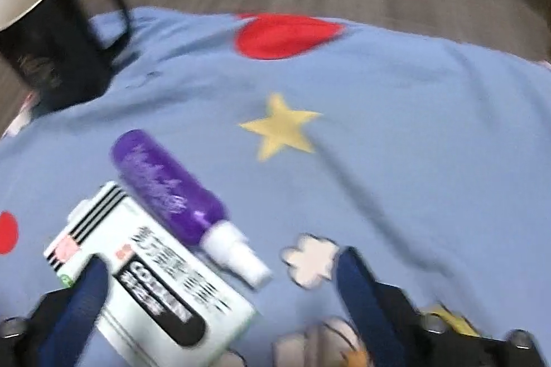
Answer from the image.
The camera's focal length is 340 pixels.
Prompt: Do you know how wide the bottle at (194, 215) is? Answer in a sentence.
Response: The physical width of the bottle at (194, 215) comes out to 32 mm.

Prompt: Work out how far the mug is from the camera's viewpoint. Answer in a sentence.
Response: Relative to the camera, the mug sits at a depth of 203 mm.

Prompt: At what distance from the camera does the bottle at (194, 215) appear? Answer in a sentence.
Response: The bottle at (194, 215) has a depth from the camera of 189 mm.

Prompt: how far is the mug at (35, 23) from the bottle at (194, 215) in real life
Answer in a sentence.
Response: The direct distance between the bottle at (194, 215) and the mug at (35, 23) works out to 175 mm.

